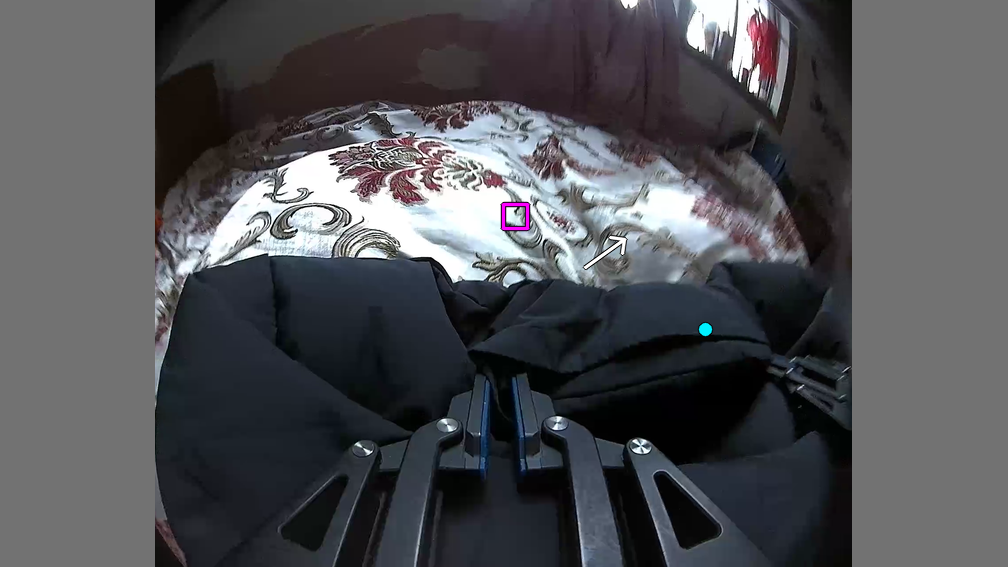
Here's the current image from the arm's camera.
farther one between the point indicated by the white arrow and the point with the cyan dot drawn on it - The point indicated by the white arrow
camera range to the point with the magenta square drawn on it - 225 millimeters
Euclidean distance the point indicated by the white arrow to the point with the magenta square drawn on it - 107 millimeters
